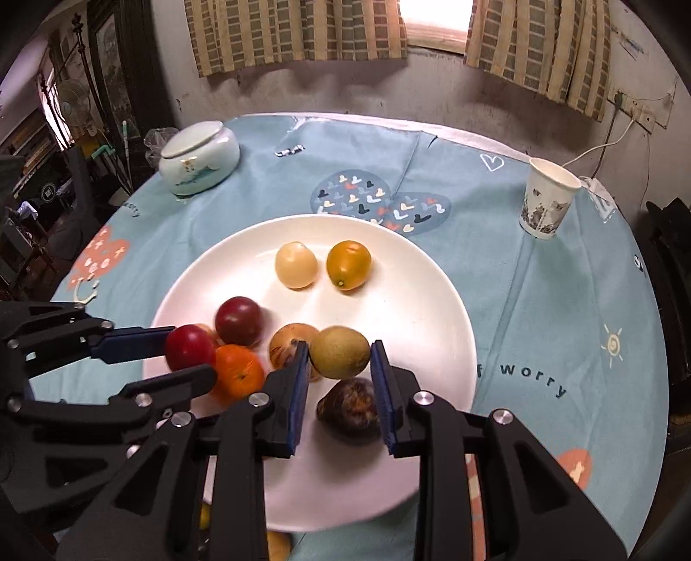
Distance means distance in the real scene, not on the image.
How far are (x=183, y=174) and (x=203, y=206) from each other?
6.1cm

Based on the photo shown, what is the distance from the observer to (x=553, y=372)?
0.540 ft

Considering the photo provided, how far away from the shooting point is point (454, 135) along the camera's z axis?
0.384m

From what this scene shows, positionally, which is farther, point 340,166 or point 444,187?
point 340,166

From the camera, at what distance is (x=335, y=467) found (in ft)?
0.474

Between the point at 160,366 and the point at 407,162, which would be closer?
the point at 160,366

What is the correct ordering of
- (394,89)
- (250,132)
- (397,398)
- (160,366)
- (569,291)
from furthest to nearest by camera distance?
(394,89) > (250,132) > (569,291) > (160,366) > (397,398)

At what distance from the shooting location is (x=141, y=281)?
0.828ft

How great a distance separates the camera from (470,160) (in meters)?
0.339

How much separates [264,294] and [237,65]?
3.364ft

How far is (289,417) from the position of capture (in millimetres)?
74

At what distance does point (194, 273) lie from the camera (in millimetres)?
218

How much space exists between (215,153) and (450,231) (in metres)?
0.327

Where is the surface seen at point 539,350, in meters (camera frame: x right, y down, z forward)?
(0.172, 0.060, 0.179)

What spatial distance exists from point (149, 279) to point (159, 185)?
9.10 inches

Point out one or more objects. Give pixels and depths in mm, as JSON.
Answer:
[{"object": "green fruit", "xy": [340, 358], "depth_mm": 115}]

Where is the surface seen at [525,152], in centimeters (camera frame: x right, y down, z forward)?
(64.7, -45.7, 69.1)

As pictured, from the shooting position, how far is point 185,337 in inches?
4.85
